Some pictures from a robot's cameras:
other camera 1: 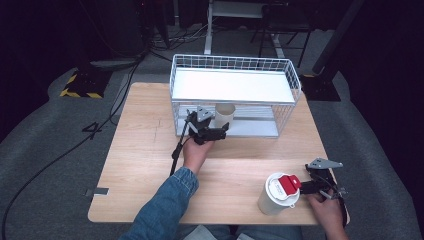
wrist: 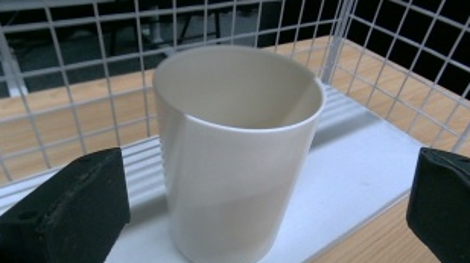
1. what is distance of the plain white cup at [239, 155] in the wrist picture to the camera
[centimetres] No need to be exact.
12 cm
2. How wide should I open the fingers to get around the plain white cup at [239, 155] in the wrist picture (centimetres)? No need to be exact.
6 cm
